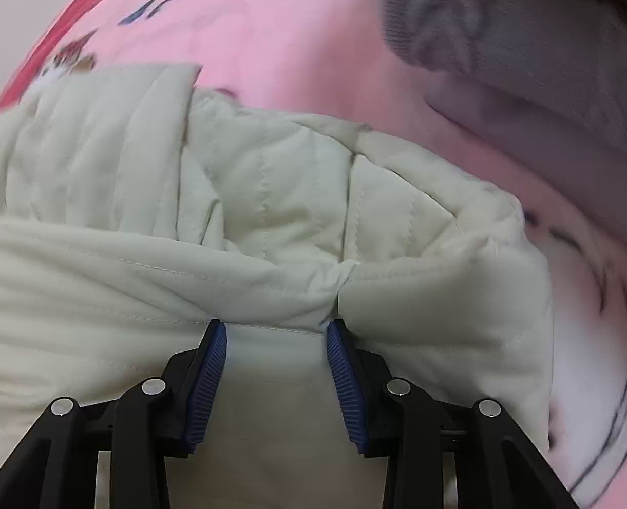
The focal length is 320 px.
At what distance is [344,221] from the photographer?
12.2 centimetres

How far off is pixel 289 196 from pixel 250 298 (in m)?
0.042

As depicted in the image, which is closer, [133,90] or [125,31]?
[133,90]

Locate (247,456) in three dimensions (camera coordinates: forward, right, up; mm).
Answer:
(94, -22, -72)

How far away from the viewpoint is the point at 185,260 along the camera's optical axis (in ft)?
0.334

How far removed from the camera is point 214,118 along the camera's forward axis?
0.398 ft

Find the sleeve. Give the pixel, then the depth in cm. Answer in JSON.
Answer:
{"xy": [341, 281], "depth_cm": 11.4}

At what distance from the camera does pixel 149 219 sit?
0.107 meters

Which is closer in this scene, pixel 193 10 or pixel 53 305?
pixel 53 305

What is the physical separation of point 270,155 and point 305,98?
0.093 meters

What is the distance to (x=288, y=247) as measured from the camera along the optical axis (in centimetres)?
11.9

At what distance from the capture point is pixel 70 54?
0.934 feet

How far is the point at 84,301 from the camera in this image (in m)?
0.098

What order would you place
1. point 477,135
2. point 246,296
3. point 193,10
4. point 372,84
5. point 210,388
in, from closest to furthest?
point 210,388 → point 246,296 → point 477,135 → point 372,84 → point 193,10

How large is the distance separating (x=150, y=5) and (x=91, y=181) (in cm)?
38.9

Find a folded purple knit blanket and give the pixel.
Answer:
[535,56]

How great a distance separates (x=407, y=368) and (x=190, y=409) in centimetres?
6.9

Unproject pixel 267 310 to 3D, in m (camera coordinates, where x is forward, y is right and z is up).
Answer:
(0.108, -0.016, -0.019)

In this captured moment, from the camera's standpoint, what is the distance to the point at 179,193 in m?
0.113
